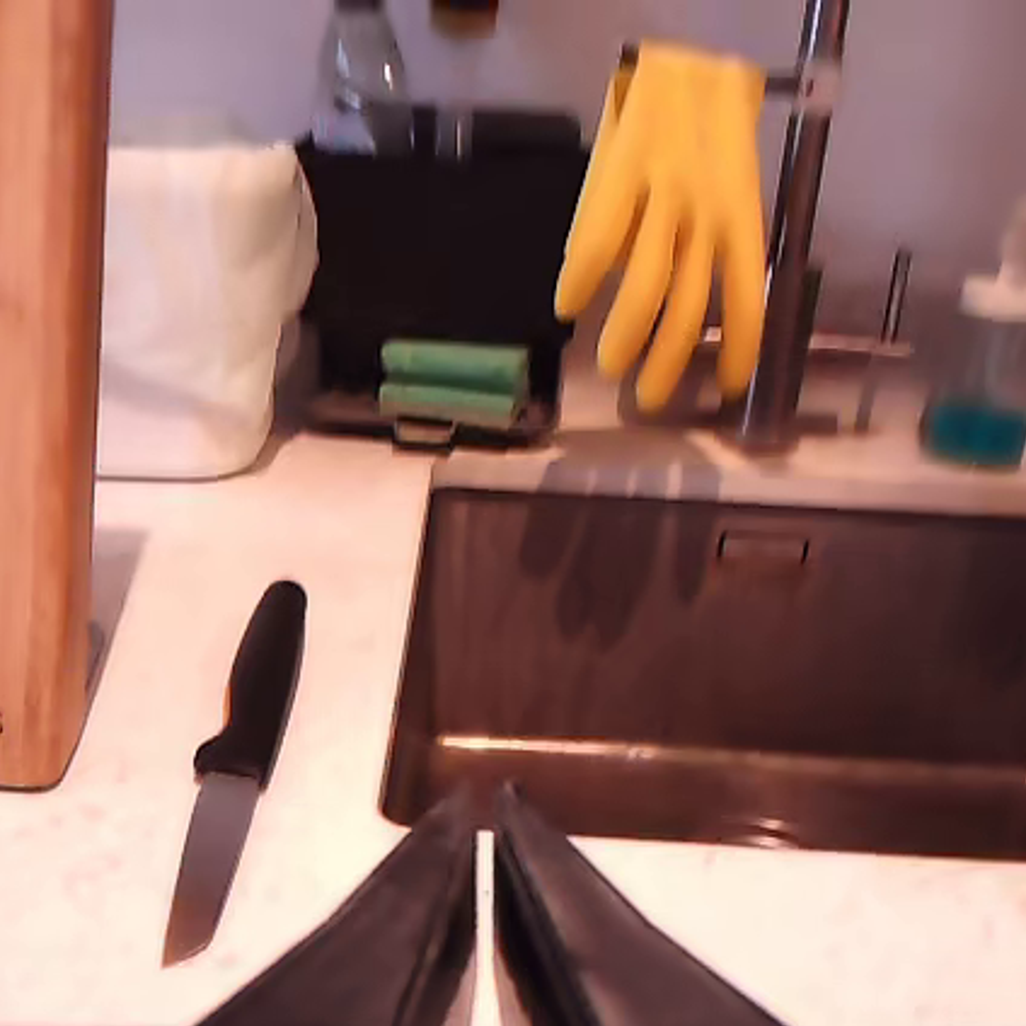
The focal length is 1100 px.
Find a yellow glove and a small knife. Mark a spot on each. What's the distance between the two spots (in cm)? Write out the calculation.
Yellow glove: pixel (669, 204), depth ≈ 56.0 cm
Small knife: pixel (235, 775), depth ≈ 35.1 cm
Offset in the image plane ≈ 30.9 cm
Depth offset = 56.0 − 35.1 = 20.9 cm
Distance = √(offset in the image plane² + depth offset²) = √(30.9² + 20.9²) = 37.3 cm
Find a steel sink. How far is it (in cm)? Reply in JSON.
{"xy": [790, 681], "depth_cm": 75.1}
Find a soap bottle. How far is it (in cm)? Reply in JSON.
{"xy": [995, 352], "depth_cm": 69.1}
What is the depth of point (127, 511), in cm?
58.1
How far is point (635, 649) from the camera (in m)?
0.752
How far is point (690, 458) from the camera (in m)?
0.720
